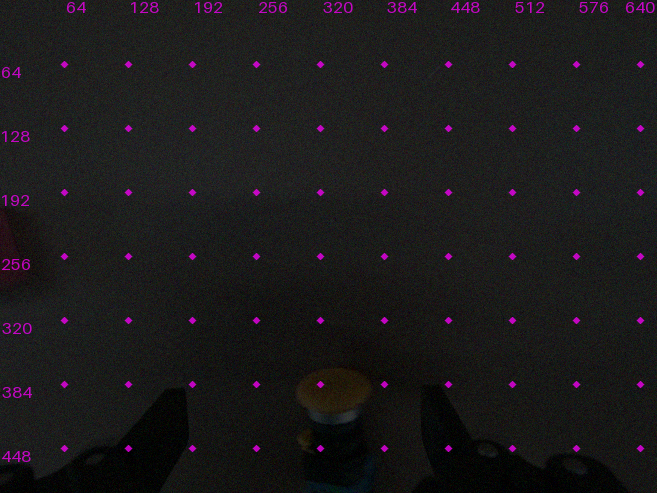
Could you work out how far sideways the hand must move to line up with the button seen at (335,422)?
Right: 1.3 cm
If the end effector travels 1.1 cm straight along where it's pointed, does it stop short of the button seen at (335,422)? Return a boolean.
True
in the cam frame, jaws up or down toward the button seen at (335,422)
Down
